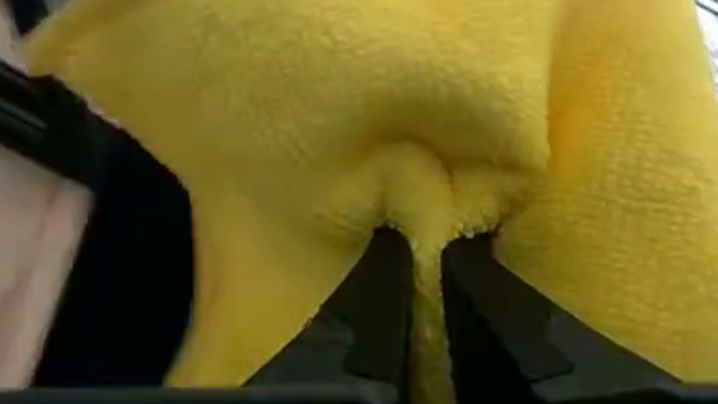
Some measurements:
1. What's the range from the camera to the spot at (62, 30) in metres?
0.109m
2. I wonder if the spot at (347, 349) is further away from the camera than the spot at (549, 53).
Nope
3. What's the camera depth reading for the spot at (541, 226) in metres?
0.100m
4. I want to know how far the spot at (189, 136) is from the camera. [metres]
0.107m
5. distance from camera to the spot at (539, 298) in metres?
0.078m
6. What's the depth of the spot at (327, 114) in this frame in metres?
0.097m
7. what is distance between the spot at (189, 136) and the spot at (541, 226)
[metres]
0.062m
